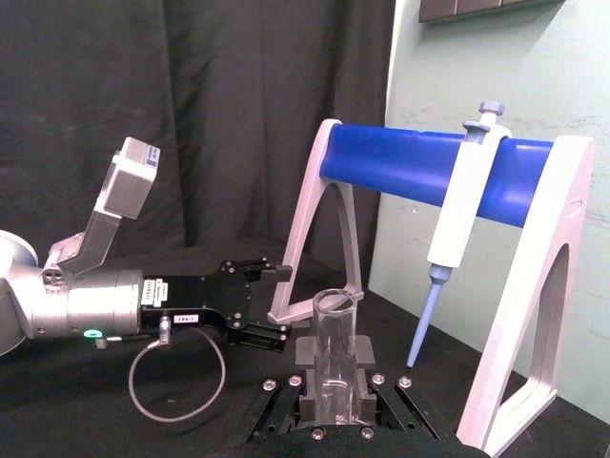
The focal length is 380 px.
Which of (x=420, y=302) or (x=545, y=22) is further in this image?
(x=420, y=302)

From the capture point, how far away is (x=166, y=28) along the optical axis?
653mm

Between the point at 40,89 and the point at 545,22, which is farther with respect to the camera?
the point at 545,22

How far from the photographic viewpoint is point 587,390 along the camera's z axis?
2.210 ft

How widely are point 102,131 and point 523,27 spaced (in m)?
0.756

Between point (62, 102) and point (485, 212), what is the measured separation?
0.640m

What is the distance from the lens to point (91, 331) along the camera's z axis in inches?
12.17

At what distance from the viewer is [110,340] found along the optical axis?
0.348m

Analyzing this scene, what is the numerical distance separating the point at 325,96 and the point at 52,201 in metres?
0.579

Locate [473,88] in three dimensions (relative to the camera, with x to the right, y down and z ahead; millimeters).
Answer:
(338, -283, 746)

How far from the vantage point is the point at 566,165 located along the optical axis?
26.8 centimetres

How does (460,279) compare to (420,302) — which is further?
(420,302)

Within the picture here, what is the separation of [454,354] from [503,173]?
27.1cm

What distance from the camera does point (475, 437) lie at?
0.306m

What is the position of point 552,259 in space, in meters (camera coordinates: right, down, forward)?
(0.190, 0.022, 0.284)

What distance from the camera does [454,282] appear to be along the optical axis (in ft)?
2.841

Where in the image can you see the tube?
(334, 334)

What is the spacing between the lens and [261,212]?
0.880 metres
